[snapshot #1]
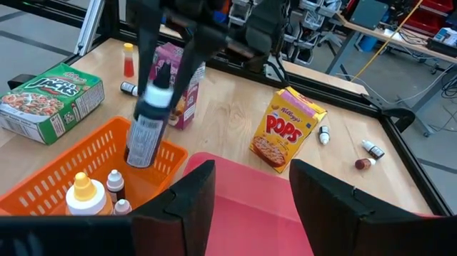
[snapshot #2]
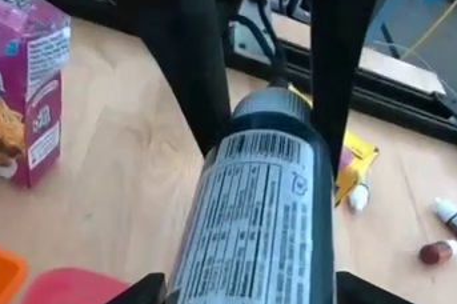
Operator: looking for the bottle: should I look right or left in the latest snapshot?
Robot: right
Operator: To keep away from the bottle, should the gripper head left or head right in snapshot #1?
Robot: right
